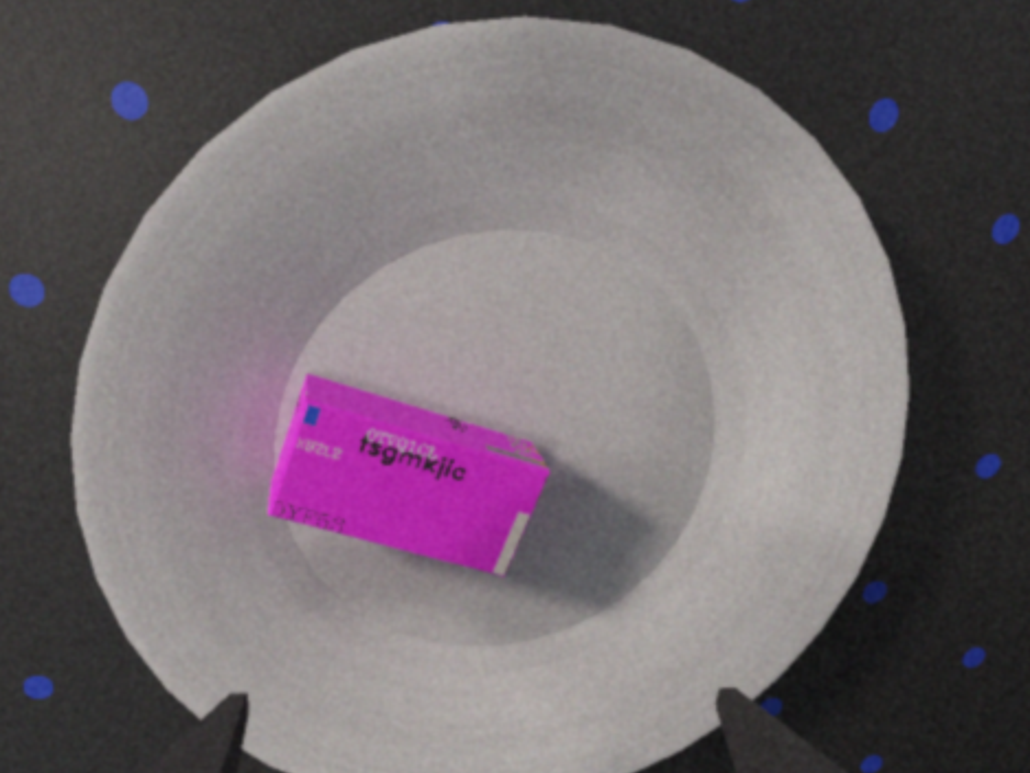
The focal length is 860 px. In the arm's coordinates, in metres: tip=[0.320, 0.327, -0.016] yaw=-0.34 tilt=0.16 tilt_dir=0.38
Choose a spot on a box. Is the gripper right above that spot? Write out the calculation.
Box: pixel (405, 477)
Going straight down, the gripper lands at: (435, 526)
Error right in the image: about -0.011 m
Error up in the image: about 0.025 m
Image right, in the arm's axes = (cos(yaw), sin(yaw)) = (cos(-0.34), sin(-0.34)) = (0.943, -0.333)
Image up, in the arm's axes = (-sin(yaw), cos(yaw)) = (0.333, 0.943)
Move = error right * image right + error up * image up = -0.011 * (0.943, -0.333) + 0.025 * (0.333, 0.943) = (-0.002, 0.027) m
Target = tip + move = (0.320, 0.327) + (-0.002, 0.027) = (0.318, 0.354) m
Distance to move = sqrt((-0.002)^2 + 0.027^2) = 0.027 m
Lined up (within 0.02 m)? 0.027 >= 0.02, so no
